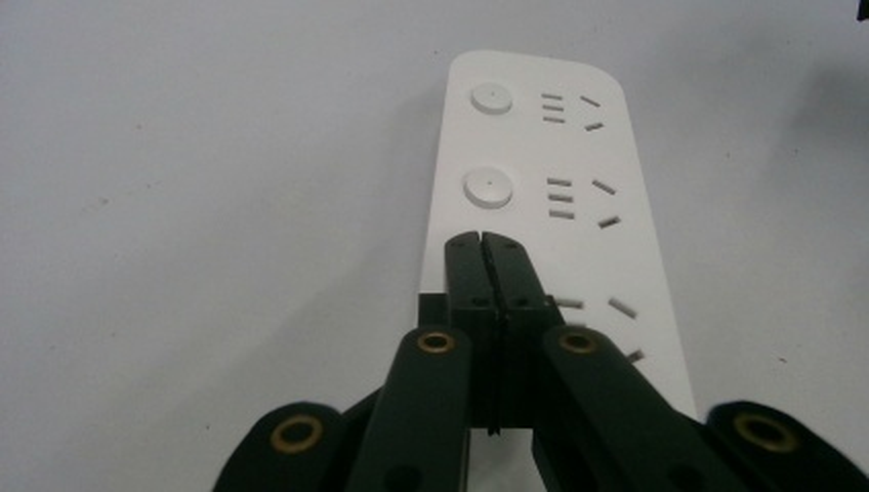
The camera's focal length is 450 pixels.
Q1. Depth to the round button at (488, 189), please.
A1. It's roughly 130 millimetres from the lens.

